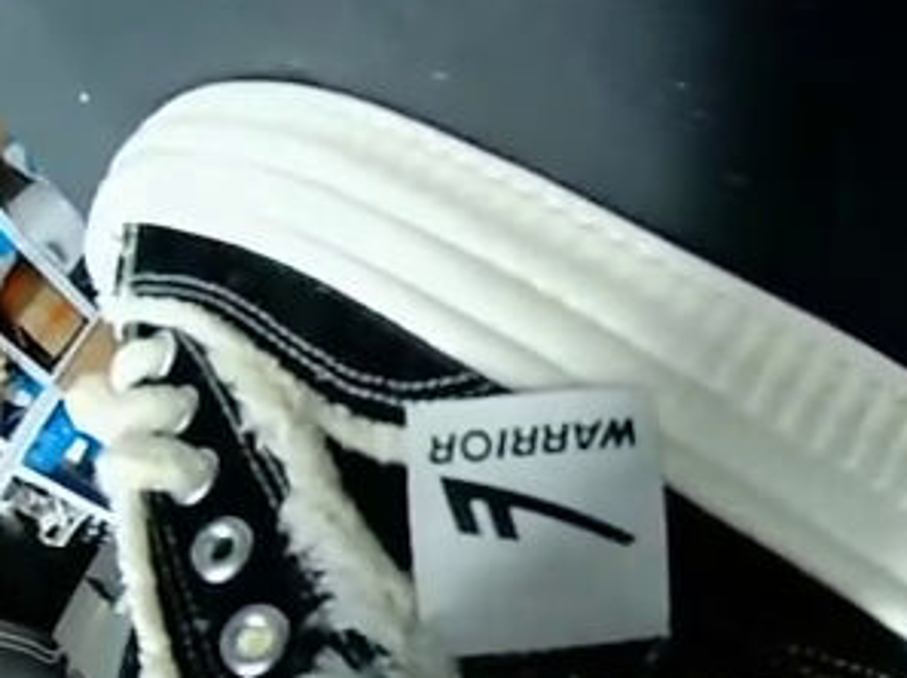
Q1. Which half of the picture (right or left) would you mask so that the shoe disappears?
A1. left

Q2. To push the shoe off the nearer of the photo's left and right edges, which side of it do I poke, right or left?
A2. right

